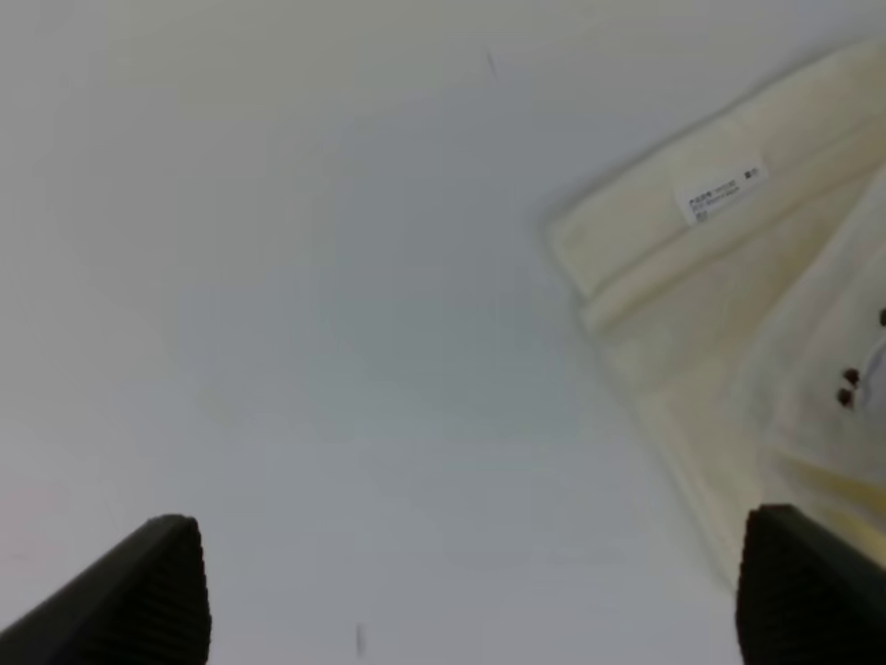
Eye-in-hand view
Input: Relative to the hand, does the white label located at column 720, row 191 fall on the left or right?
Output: The answer is right.
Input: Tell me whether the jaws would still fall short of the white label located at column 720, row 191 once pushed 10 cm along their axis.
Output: yes
